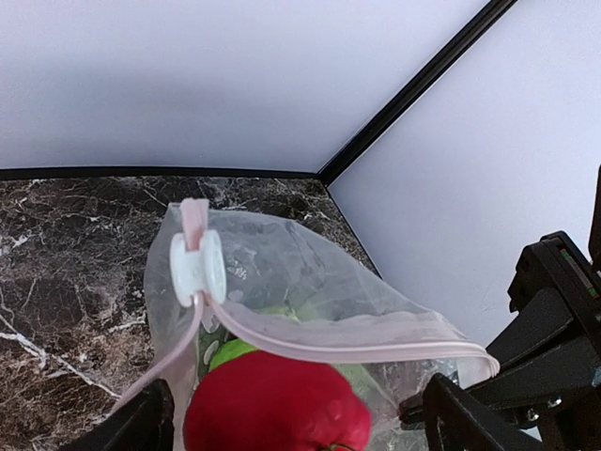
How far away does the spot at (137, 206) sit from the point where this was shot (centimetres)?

It's 38 cm away.

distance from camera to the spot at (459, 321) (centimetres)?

The camera is 60 cm from the spot at (459, 321).

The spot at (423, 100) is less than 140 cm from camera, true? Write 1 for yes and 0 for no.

1

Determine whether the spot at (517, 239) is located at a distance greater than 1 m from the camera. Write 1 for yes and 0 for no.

0

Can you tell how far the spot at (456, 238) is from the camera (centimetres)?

Approximately 60 cm.

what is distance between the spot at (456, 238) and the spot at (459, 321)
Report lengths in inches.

7 in or so.

